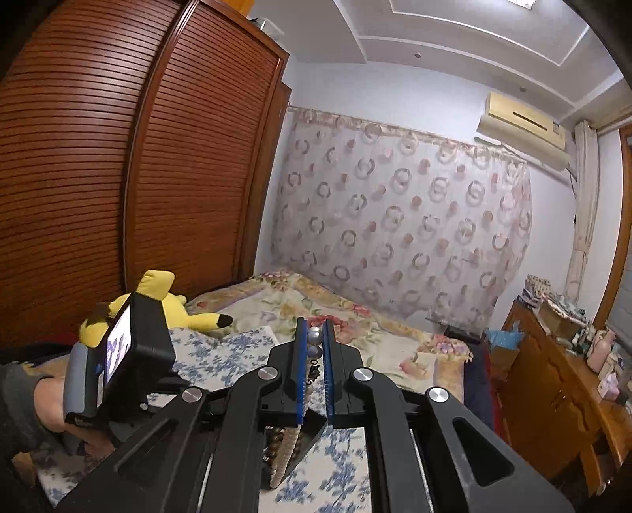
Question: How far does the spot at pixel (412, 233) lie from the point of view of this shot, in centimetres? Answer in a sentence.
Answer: The distance between the lens and the spot at pixel (412, 233) is 188.0 centimetres.

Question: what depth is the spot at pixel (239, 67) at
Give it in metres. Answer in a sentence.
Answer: The range from the camera to the spot at pixel (239, 67) is 0.826 metres.

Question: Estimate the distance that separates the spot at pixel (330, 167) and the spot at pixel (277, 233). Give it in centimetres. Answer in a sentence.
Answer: The spot at pixel (330, 167) and the spot at pixel (277, 233) sit about 83.8 centimetres from each other.

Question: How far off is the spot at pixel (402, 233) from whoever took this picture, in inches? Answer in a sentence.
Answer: The depth of the spot at pixel (402, 233) is 75.1 inches.

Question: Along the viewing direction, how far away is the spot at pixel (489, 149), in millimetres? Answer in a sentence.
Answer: The spot at pixel (489, 149) has a depth from the camera of 1440 millimetres.

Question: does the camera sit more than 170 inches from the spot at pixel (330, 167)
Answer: nope

